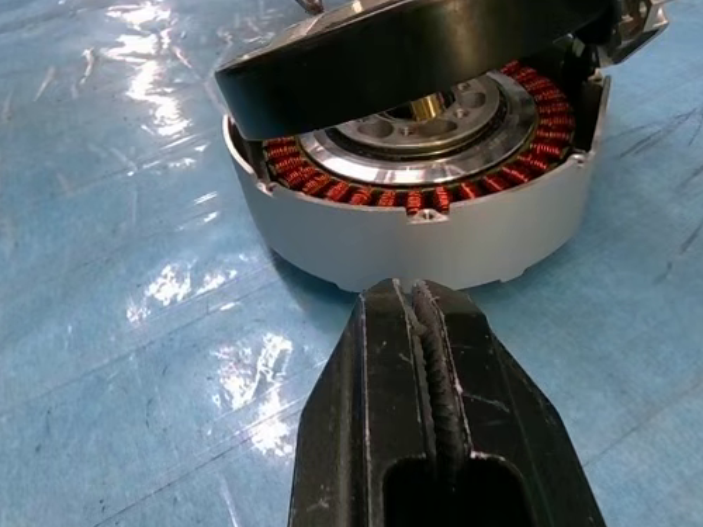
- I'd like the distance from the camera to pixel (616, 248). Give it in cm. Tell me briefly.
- Looking through the camera, pixel (616, 248) is about 13.5 cm away.
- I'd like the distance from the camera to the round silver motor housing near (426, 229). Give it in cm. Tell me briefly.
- Looking through the camera, the round silver motor housing near (426, 229) is about 10.8 cm away.
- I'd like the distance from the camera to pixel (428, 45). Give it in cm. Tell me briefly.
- Looking through the camera, pixel (428, 45) is about 8.6 cm away.
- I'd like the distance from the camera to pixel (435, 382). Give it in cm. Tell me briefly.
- Looking through the camera, pixel (435, 382) is about 7.1 cm away.
